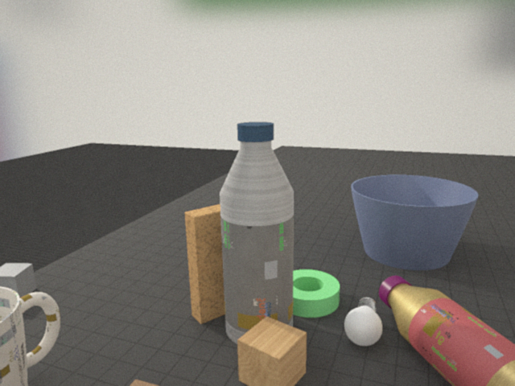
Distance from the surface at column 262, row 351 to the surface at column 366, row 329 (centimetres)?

9.9

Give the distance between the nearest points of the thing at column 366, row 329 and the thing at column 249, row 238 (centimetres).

4.6

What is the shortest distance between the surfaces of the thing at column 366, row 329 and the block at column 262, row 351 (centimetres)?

5.0

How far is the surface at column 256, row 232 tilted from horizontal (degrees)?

90

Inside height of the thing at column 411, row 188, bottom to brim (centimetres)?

8.3

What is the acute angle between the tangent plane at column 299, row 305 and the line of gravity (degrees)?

0

